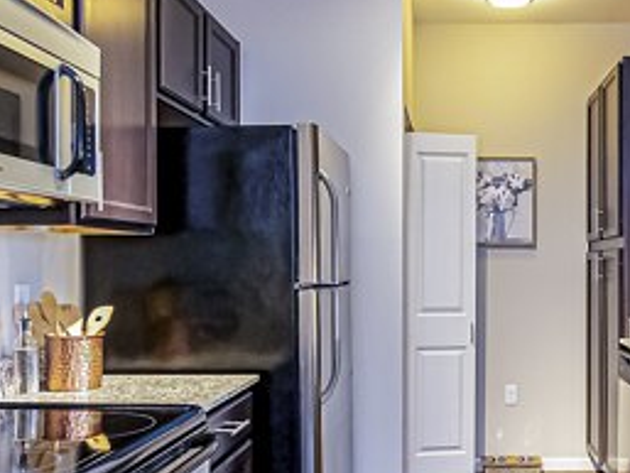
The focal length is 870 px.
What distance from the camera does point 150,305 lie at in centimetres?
307

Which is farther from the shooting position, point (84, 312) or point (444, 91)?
point (444, 91)

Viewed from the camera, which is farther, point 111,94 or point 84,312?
point 84,312

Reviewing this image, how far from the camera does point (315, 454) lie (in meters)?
3.02

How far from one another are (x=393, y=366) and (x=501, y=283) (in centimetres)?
160

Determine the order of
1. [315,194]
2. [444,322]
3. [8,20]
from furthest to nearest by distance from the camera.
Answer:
1. [444,322]
2. [315,194]
3. [8,20]

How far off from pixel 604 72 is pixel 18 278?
3.88 meters

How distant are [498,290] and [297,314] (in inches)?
102

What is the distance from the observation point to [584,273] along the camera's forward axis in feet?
17.1

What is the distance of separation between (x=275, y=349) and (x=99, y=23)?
117 centimetres

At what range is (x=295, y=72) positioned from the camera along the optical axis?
4.07 m

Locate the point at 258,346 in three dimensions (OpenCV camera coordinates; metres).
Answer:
(-0.19, 0.38, 3.00)

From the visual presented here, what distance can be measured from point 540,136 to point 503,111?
0.27 metres

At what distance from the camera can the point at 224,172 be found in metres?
3.04

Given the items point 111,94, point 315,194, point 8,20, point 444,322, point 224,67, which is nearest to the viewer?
point 8,20

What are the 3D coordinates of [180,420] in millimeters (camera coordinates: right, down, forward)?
(-317, 441, 2110)

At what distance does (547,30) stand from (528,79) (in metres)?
0.33

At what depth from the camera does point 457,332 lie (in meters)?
4.83

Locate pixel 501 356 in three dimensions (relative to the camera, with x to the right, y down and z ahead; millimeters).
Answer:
(1153, 741, 5242)

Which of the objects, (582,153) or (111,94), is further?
(582,153)

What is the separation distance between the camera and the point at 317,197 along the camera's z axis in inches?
122

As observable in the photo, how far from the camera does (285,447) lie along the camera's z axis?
3003 millimetres

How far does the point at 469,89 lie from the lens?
5376 mm
